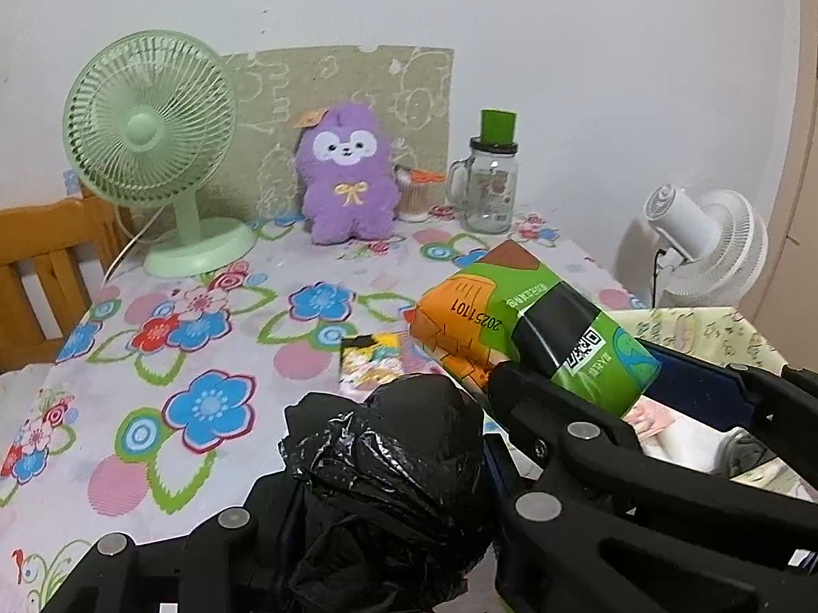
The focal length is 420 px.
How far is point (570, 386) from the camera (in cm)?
10.7
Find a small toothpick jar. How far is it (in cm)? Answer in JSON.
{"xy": [415, 196], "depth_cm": 62.5}
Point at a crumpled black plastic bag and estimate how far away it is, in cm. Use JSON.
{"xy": [388, 510], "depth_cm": 7.7}
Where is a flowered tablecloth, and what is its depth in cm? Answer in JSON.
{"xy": [203, 347], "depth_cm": 38.7}
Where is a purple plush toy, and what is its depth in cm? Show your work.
Position in the image: (350, 176)
Edge pixels: (299, 180), (391, 168)
Span in pixels = √((391 − 299)² + (180 − 168)²) = 93 px
Actual span ≈ 13.3 cm
Depth = focal length × actual span ÷ span in pixels = 420 × 13.3 ÷ 93 = 60.1 cm
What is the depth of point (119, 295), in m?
0.466
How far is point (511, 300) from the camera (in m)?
0.116
